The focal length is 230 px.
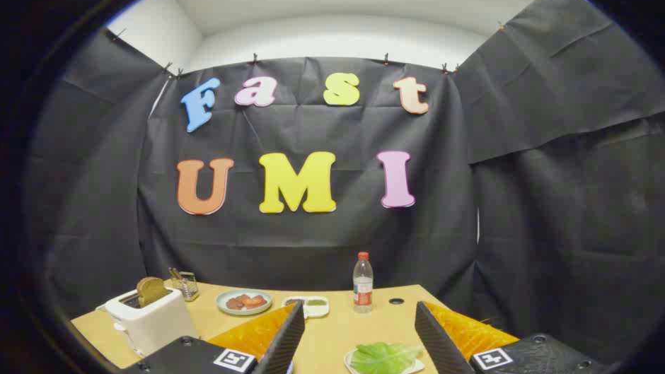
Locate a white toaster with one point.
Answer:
(151, 323)

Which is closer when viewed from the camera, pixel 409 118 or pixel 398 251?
pixel 398 251

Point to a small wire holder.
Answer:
(184, 285)

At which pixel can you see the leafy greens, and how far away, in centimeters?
(383, 358), 33.5 centimeters

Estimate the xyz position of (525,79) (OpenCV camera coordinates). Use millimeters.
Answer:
(746, -541, 558)

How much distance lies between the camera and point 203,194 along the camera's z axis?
1.027 m

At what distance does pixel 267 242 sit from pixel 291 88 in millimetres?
927

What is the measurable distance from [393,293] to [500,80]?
1191 millimetres

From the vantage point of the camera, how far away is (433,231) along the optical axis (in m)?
1.002

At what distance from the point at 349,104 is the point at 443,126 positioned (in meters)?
0.516

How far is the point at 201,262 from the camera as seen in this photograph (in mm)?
939

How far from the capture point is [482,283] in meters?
0.825

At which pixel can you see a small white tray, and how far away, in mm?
(411, 370), 285 mm

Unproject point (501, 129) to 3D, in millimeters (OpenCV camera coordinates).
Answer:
(723, -313, 771)

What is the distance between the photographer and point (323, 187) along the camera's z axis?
3.497ft

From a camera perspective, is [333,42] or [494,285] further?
[333,42]

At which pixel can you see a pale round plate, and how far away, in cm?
[243, 302], 65.7 cm

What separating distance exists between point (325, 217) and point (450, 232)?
0.606 metres

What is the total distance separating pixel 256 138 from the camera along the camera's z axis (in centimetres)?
109.3

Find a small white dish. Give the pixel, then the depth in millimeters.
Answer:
(312, 307), 668 millimeters

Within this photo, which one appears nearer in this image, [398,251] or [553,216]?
[553,216]

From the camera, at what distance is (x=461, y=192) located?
985mm

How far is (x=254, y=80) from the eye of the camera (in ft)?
3.721
